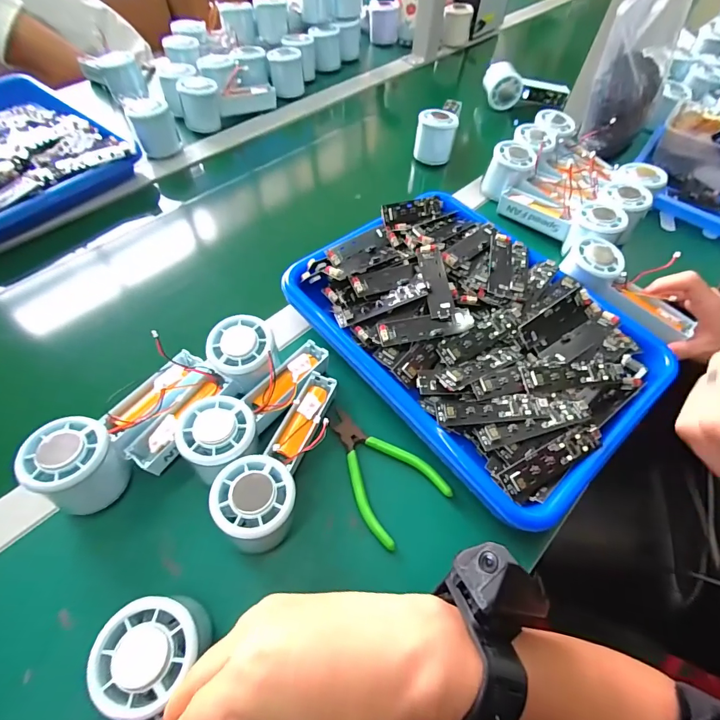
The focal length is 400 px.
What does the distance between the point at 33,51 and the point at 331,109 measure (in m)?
0.571

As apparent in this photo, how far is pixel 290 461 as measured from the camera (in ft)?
1.043

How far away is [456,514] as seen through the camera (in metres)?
0.336

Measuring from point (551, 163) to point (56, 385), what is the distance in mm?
1498

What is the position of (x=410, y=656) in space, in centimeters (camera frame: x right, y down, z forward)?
(2.5, 14.6, 19.7)

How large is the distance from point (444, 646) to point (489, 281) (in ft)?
1.025

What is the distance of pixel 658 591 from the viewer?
0.405 meters

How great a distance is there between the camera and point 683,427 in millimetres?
252

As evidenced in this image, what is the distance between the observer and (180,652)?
0.236 m

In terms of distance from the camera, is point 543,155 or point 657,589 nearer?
point 657,589

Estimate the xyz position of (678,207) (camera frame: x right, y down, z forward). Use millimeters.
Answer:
(444, -212, 558)

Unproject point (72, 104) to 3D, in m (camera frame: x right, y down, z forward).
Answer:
(-0.453, -0.402, 0.631)

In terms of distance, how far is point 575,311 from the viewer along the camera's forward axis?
0.405m

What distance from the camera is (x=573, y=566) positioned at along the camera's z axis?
43.9cm

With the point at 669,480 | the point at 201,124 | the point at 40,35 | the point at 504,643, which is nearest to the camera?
the point at 504,643

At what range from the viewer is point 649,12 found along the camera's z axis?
0.577 m

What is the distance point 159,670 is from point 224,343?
22.6cm

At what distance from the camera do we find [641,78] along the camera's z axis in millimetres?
566

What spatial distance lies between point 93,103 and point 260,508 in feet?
2.545

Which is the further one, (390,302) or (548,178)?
(548,178)

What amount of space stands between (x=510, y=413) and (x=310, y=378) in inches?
6.99

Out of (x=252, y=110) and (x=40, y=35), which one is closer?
(x=252, y=110)

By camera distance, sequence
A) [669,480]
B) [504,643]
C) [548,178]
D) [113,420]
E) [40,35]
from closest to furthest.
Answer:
[504,643], [113,420], [669,480], [548,178], [40,35]
